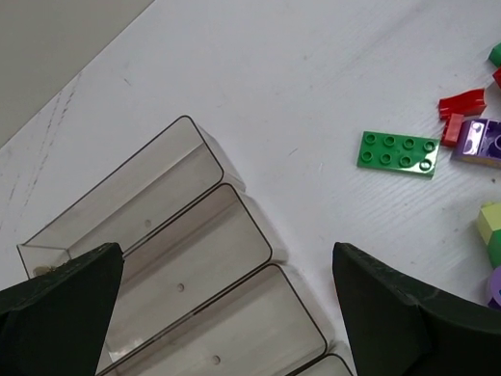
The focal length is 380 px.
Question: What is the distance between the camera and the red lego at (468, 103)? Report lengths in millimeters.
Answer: 306 mm

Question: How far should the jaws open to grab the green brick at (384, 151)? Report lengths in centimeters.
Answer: 3.2 cm

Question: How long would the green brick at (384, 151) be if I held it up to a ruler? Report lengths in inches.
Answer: 2.4 in

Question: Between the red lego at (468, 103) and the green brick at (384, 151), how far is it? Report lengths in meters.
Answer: 0.074 m

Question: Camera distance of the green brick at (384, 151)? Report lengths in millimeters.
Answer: 329 mm

